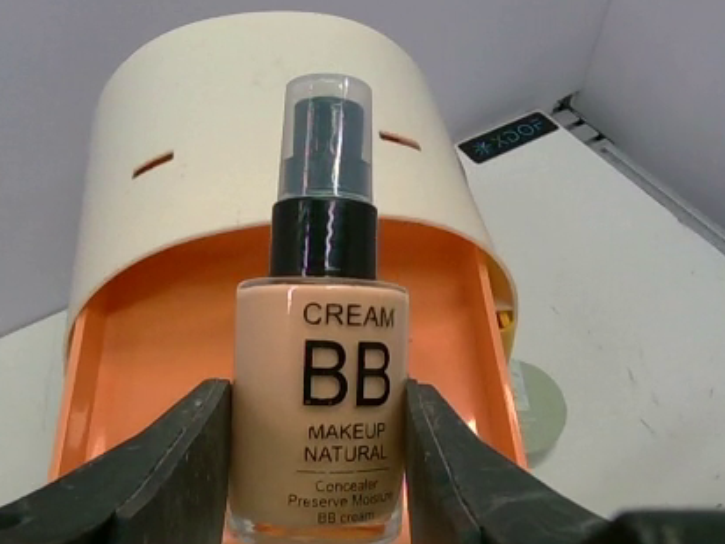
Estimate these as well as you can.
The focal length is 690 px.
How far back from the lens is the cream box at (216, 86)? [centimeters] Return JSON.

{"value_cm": 33.3}

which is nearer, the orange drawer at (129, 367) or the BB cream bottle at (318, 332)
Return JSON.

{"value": "BB cream bottle"}

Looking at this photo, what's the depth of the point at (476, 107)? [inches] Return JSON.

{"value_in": 27.5}

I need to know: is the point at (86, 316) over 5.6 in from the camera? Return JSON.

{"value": true}

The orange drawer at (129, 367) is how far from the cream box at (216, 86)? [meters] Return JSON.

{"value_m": 0.139}

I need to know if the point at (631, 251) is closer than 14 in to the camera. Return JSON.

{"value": false}

